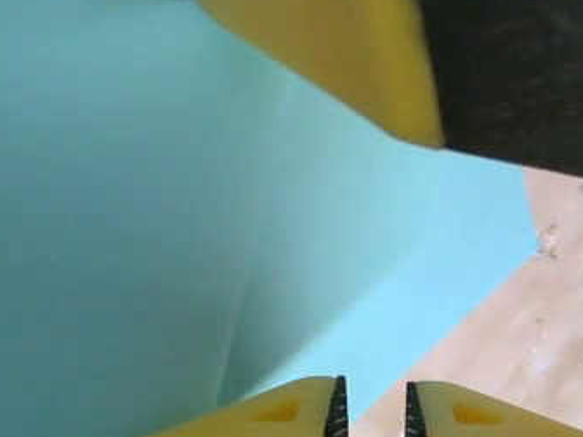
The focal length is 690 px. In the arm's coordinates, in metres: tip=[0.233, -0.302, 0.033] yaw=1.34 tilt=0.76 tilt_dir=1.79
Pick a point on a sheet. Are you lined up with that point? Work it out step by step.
Sheet: pixel (37, 176)
Spot straight below the gripper: (301, 367)
Error right in the picture ≈ -0.037 m
Error up in the picture ≈ 0.034 m
Picture right, in the arm's axes = (cos(yaw), sin(yaw)) = (cos(1.34), sin(1.34)) = (0.229, 0.973)
Picture up, in the arm's axes = (-sin(yaw), cos(yaw)) = (-0.973, 0.229)
Move = error right × picture right + error up × picture up = -0.037 × (0.229, 0.973) + 0.034 × (-0.973, 0.229) = (-0.042, -0.028) m
New position = tip + move = (0.233, -0.302) + (-0.042, -0.028) = (0.191, -0.330) m
Distance to move = √((-0.042)² + (-0.028)²) = 0.050 m
Lined up (within 0.02 m)? 0.050 ≥ 0.02, so no
